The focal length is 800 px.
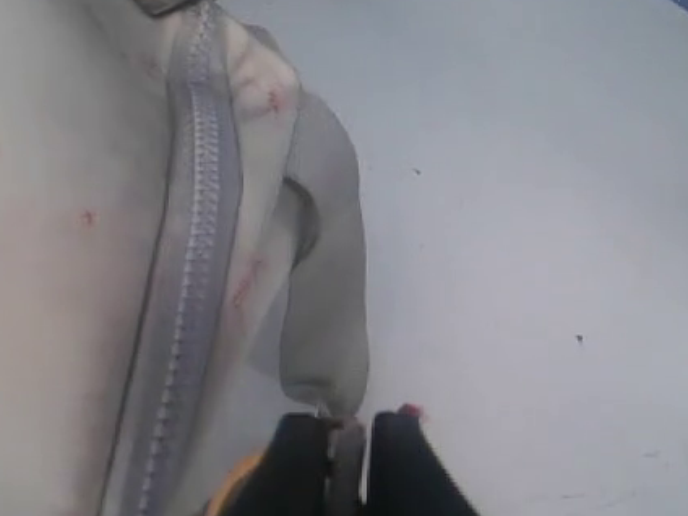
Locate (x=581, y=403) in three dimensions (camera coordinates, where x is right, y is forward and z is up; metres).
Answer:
(0.120, 0.407, -0.073)

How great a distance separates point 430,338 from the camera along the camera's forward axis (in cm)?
39.7

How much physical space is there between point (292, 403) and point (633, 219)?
26.9 centimetres

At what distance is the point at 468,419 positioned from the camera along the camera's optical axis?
378 millimetres

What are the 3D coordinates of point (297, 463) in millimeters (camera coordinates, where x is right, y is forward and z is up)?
(-6, 97, -25)

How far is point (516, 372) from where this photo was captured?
0.404 m

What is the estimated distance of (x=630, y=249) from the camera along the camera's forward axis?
1.581 feet

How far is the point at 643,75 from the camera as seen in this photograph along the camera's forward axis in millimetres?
586

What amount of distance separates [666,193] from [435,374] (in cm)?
23.4

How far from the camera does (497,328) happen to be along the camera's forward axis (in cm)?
41.4

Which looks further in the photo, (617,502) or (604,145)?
(604,145)

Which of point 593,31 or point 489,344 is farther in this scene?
point 593,31

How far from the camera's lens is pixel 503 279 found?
1.425ft

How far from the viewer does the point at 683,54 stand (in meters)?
0.619

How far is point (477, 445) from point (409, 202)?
14.0 cm

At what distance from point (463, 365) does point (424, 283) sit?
48 mm

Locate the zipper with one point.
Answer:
(192,271)

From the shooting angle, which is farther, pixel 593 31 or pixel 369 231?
pixel 593 31
